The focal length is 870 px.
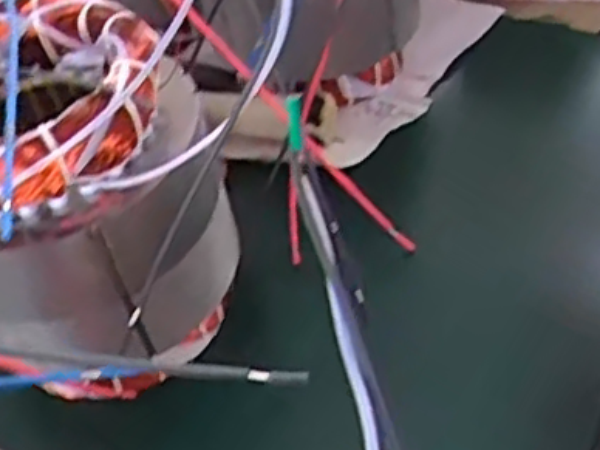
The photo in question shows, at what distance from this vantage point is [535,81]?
633 millimetres

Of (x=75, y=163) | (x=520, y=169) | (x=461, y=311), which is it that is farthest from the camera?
(x=520, y=169)

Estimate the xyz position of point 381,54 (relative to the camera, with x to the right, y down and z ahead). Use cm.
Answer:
(6.0, -12.4, 63.6)

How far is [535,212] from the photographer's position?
580mm

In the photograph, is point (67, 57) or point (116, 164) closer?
point (116, 164)

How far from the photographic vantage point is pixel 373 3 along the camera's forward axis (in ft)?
1.951

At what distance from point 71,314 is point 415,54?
354mm

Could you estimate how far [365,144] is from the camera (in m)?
0.619

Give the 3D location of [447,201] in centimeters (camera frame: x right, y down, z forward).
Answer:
(10.2, -1.6, 59.9)

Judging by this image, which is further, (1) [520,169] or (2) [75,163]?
(1) [520,169]

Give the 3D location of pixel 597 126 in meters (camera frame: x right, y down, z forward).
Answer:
(0.210, -0.070, 0.611)

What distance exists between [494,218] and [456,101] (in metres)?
0.102

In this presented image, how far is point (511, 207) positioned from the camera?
1.915 feet

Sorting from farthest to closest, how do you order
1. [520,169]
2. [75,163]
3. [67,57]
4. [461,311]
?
[520,169]
[461,311]
[67,57]
[75,163]

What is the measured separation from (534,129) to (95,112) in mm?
351

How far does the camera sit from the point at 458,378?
0.520 meters

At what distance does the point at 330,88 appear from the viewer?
629mm

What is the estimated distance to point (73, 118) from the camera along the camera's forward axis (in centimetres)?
37.7

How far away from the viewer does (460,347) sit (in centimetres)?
52.8

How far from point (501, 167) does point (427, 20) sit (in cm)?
15.0

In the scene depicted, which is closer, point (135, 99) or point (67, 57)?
point (135, 99)

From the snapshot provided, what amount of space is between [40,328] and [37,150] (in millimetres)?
91

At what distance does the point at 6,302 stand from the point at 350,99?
1.028 ft
